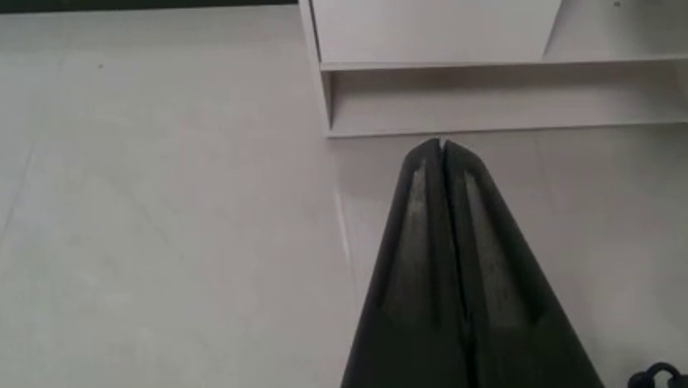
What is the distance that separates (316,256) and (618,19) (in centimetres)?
36.8

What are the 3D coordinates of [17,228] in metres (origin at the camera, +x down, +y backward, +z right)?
(0.033, -0.562, -0.317)

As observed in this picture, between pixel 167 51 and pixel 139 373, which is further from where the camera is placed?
pixel 167 51

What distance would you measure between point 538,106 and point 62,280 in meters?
0.51

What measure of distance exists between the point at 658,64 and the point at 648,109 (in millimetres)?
63

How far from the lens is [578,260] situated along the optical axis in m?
0.51

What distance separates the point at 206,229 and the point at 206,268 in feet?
0.13

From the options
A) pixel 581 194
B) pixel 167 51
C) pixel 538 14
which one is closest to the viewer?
pixel 538 14

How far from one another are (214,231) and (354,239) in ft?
0.45

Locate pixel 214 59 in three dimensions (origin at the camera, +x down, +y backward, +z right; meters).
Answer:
(-0.157, -0.649, -0.151)

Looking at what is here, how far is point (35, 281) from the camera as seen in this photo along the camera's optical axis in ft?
1.75

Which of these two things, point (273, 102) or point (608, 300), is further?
point (273, 102)

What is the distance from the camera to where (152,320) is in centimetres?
50.9

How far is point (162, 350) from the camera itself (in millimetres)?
495

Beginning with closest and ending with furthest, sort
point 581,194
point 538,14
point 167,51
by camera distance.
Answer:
point 538,14
point 581,194
point 167,51

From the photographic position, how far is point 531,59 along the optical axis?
477mm

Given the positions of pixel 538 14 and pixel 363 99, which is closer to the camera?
pixel 538 14

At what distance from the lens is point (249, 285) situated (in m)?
0.52

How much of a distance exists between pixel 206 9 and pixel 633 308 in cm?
58.4

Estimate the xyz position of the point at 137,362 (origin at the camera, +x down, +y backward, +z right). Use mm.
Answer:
(145, -492, -178)

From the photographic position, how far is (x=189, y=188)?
0.57 m

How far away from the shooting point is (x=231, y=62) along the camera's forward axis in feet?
2.12

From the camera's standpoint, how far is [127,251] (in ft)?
1.78
